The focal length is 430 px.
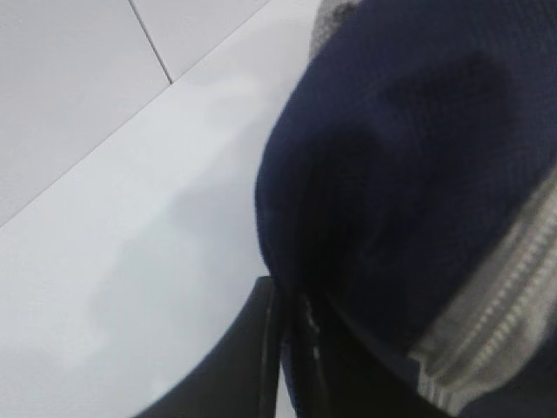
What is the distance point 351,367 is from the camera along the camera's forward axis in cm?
8.0

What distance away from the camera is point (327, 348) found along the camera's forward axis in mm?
87

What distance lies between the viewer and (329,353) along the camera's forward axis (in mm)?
85

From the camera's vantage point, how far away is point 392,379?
76mm

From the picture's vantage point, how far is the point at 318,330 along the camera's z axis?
9.4 cm
